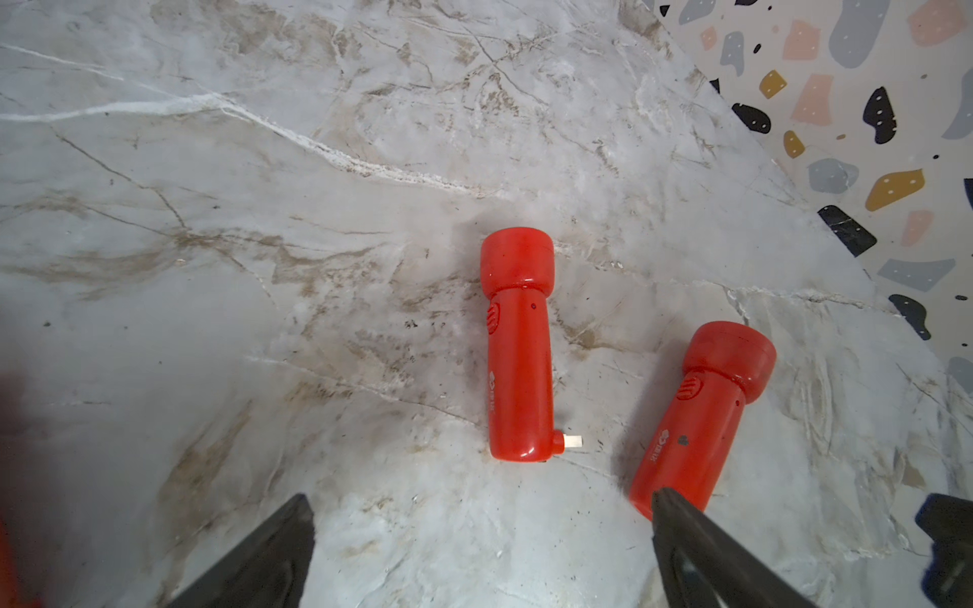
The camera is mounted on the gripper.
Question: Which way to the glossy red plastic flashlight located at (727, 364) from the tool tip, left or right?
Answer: right

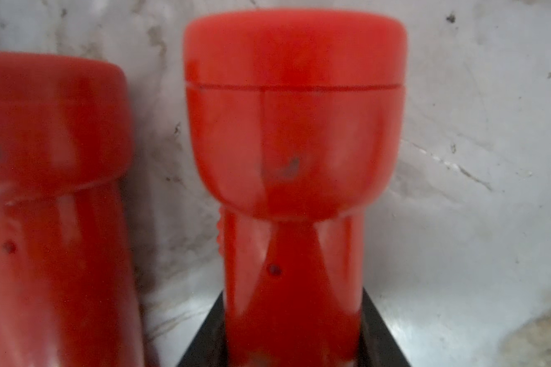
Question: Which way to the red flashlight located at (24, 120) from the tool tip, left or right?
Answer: left

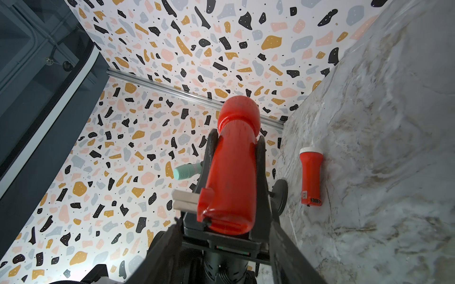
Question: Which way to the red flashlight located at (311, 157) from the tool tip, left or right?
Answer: right

